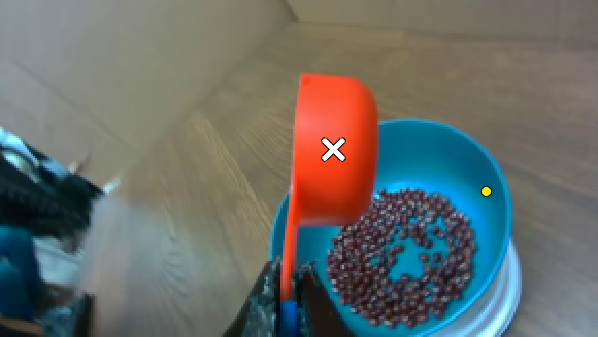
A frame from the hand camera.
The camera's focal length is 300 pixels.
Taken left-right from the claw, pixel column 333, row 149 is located 1 cm to the right.
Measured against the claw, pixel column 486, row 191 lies right.
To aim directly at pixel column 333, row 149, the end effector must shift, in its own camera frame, up.
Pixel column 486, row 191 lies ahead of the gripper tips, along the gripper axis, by 11 cm.
